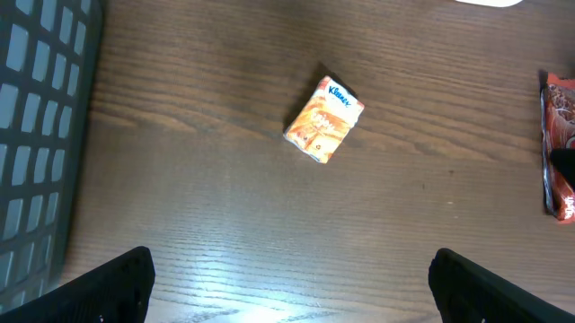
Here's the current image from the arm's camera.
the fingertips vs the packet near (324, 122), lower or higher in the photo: lower
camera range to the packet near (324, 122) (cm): 28.9
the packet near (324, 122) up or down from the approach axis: down
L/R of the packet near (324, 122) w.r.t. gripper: right
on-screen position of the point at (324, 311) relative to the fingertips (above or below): below
